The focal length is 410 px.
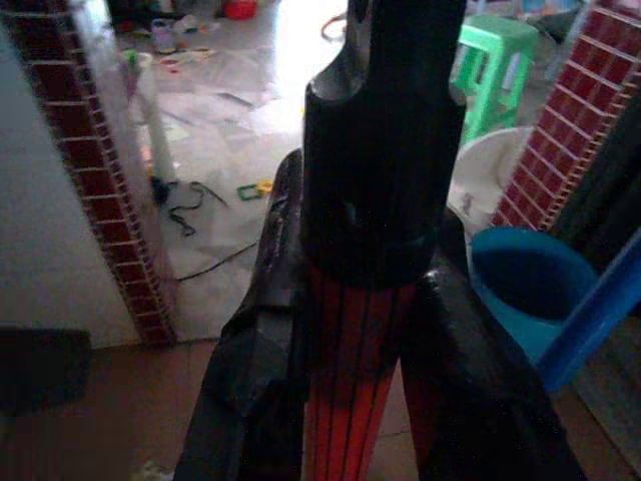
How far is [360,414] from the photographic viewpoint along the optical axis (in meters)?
0.095

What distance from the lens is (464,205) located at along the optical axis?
130.3cm

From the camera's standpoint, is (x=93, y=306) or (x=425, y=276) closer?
(x=425, y=276)

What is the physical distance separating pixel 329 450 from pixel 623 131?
98.4cm

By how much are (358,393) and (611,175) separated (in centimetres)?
103.9

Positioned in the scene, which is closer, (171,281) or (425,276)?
(425,276)

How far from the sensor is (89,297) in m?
0.790

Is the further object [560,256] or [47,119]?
[560,256]

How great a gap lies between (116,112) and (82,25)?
0.456 ft

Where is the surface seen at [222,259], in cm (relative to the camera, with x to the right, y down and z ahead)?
(-28.0, 5.0, 113.0)

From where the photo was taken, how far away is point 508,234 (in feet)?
3.062

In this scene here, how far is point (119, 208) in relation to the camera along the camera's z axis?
2.123 feet

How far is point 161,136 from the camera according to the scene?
1.229 m

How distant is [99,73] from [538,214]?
3.128 feet

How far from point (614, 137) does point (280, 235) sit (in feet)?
3.263

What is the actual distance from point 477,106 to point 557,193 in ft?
2.530

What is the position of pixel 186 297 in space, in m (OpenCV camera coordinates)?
(-0.346, 0.141, 1.029)

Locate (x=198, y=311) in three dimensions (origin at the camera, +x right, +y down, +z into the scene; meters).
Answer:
(-0.307, 0.171, 1.001)

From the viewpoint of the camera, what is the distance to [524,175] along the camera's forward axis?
40.75 inches

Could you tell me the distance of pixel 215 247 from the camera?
1160 millimetres

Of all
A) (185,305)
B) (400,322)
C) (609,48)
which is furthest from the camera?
(185,305)

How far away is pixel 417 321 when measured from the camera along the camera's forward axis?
7.5 cm

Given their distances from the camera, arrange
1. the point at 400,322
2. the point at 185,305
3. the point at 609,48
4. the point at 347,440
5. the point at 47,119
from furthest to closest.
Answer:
the point at 185,305, the point at 609,48, the point at 47,119, the point at 347,440, the point at 400,322
